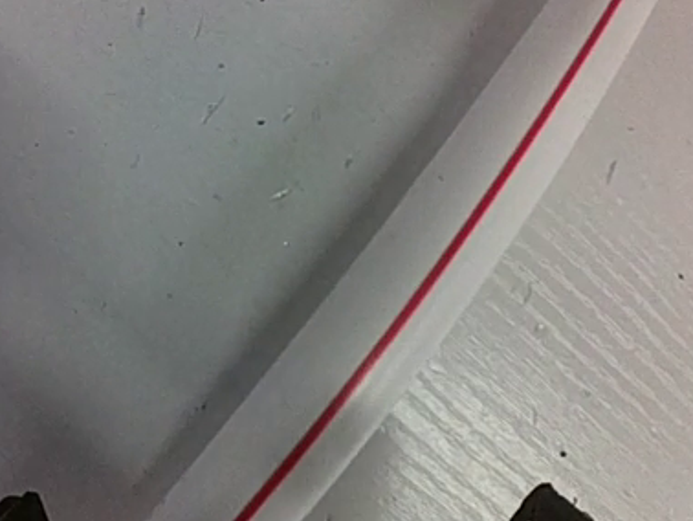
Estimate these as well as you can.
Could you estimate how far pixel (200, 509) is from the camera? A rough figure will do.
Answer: The distance between the lens and pixel (200, 509) is 5 inches.
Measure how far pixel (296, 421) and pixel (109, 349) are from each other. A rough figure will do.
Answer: Pixel (296, 421) and pixel (109, 349) sit about 2 inches from each other.
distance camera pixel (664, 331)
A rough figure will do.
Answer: Pixel (664, 331) appears at a camera distance of 6 inches.
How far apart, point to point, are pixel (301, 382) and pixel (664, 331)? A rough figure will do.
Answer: Taking depth into account, pixel (301, 382) and pixel (664, 331) are 4 inches apart.
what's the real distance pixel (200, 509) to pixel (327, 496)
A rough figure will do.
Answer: Pixel (200, 509) and pixel (327, 496) sit about 1 inch from each other.
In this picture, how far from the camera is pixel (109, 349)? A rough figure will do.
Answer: In this image, the depth of pixel (109, 349) is roughly 5 inches.
